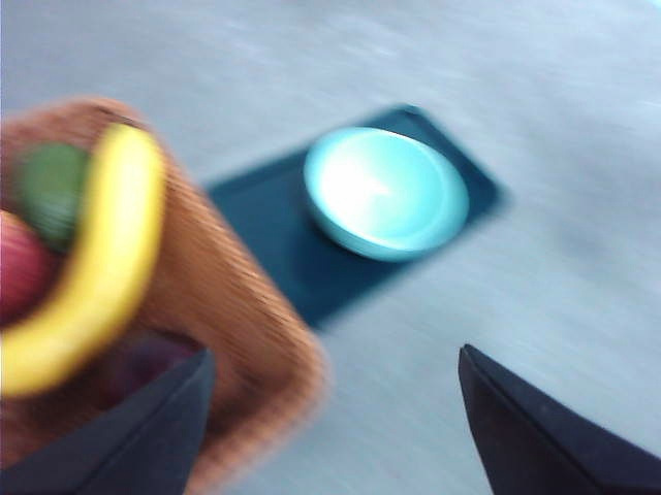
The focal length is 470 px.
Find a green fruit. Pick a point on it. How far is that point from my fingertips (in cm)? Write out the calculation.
Where the fingertips would meet: pixel (342, 360), depth ≈ 12.3 cm
Green fruit: pixel (52, 190), depth ≈ 30.9 cm
Ahead = object depth - fingertip depth = 30.9 - 12.3 = 18.6 cm
Right of the fingertips ≈ -18.9 cm
Down from the fingertips ≈ -6.8 cm
Total distance = √(ahead² + right² + down²) = √(18.6² + (-18.9)² + (-6.8)²) = 27.4 cm
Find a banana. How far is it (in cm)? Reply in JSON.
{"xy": [98, 259], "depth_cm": 29.5}
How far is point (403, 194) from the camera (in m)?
0.428
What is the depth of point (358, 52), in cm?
55.9
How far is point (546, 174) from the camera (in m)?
0.510
